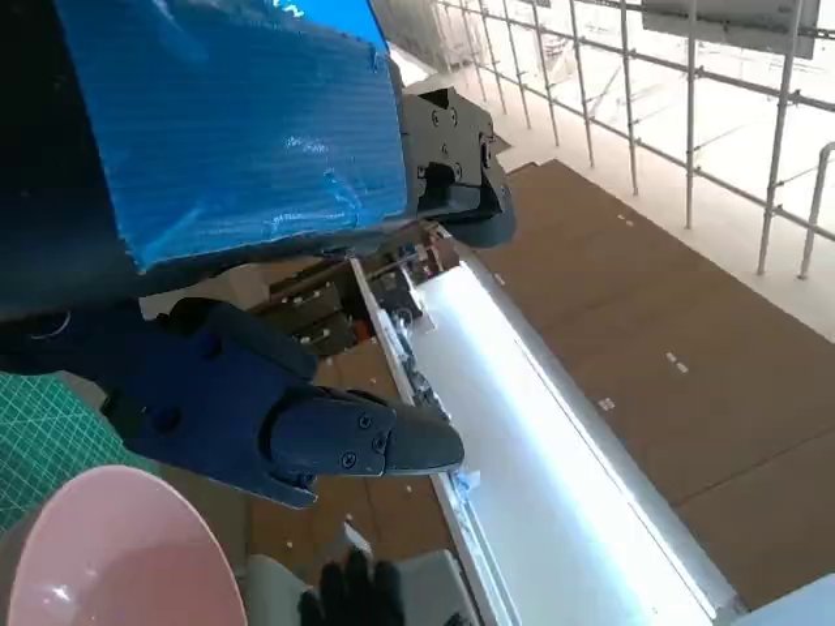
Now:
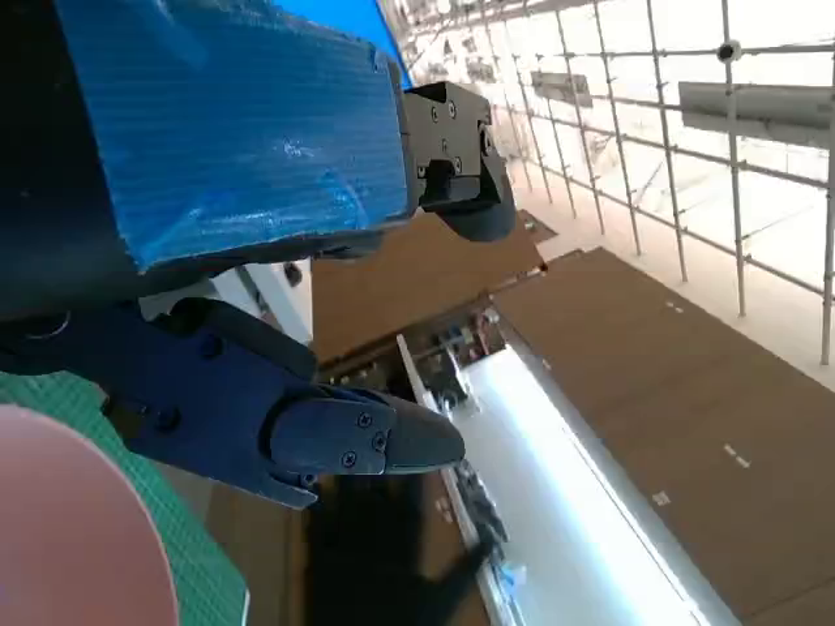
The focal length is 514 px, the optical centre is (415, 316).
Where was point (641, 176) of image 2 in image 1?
[597, 84]
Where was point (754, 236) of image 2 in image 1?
[705, 147]
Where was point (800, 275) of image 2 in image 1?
[745, 187]
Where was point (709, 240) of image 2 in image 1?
[661, 152]
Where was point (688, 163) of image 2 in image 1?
[645, 70]
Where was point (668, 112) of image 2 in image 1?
[629, 13]
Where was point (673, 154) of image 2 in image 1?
[631, 60]
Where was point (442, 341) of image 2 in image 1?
[396, 258]
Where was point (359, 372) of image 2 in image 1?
[313, 292]
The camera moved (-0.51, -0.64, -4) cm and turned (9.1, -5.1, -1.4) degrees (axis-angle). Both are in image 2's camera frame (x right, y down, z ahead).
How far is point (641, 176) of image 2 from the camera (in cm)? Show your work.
Match in image 1: (597, 84)
Lens distortion: small
With the camera's turn undone = (597, 84) rotated by (-9.1, 5.1, 1.4) degrees = (643, 175)
Disparity in x = 643 - 641 = 2 px, too small to triangulate
Depth by eye ~ 379.2 cm
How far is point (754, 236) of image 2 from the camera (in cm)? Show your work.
Match in image 1: (705, 147)
Lens distortion: small
With the camera's turn undone = (705, 147) rotated by (-9.1, 5.1, 1.4) degrees = (759, 235)
Disparity in x = 759 - 754 = 5 px, too small to triangulate
Depth by eye ~ 302.0 cm
